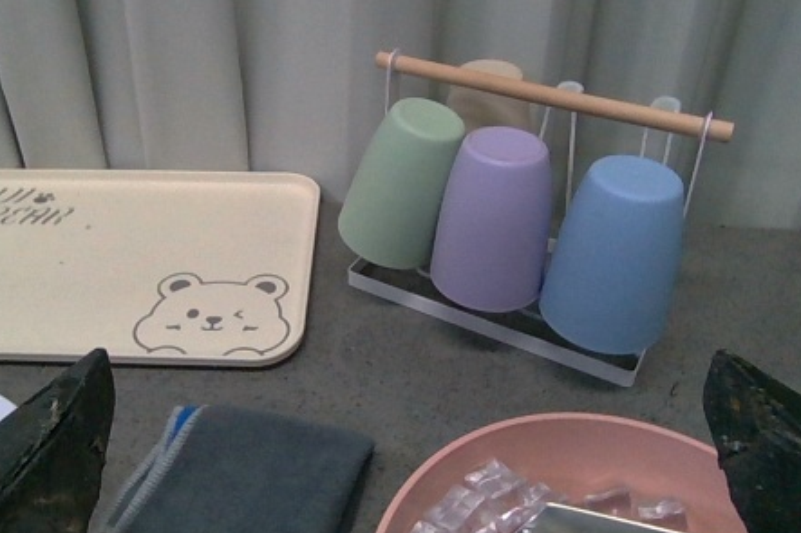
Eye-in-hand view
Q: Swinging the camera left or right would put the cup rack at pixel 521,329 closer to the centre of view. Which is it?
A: right
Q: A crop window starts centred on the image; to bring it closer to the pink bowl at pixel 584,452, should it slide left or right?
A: right
